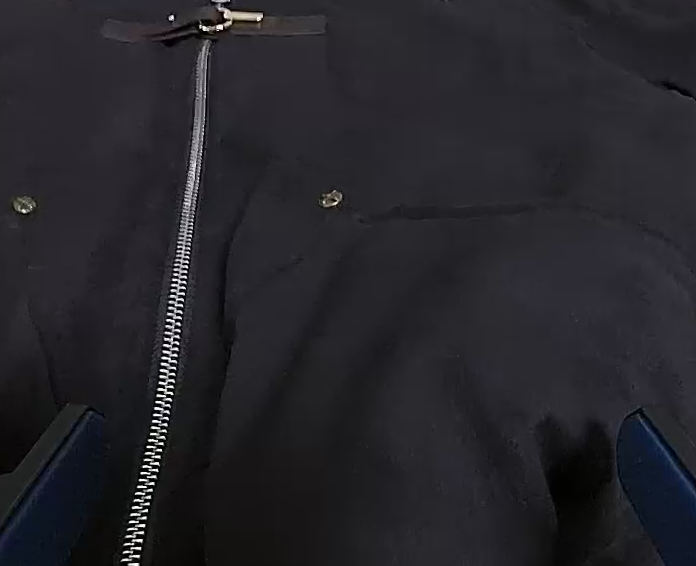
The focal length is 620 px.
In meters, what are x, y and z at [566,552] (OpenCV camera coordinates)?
(0.046, 0.059, 0.118)

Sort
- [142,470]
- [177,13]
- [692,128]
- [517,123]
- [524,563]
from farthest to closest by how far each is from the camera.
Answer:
[177,13] > [517,123] > [692,128] > [142,470] > [524,563]

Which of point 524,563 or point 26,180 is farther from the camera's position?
point 26,180

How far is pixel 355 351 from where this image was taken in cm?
13.9

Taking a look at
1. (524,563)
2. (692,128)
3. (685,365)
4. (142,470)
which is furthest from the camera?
(692,128)

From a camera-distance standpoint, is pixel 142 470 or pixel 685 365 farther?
pixel 142 470

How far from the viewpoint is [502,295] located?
0.434 ft

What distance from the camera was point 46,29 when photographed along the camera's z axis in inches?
11.70

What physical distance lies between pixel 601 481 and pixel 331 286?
92mm

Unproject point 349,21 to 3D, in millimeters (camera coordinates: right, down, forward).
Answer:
(0, -145, 320)

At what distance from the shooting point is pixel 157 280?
0.217 metres

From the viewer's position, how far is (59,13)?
0.308 m

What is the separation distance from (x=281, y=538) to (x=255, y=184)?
0.510ft

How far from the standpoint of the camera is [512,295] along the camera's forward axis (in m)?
0.132

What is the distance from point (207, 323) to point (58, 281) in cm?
5.7

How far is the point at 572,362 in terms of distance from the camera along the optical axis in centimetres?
12.3

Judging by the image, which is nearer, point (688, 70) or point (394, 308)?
point (394, 308)

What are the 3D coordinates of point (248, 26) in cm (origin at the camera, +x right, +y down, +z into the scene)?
(-5.6, -14.1, 31.6)

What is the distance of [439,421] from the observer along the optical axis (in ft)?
0.378

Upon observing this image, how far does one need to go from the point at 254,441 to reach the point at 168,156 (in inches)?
6.27

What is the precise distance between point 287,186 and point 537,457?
0.154m

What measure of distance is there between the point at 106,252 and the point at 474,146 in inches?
6.11

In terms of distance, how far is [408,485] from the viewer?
112 mm
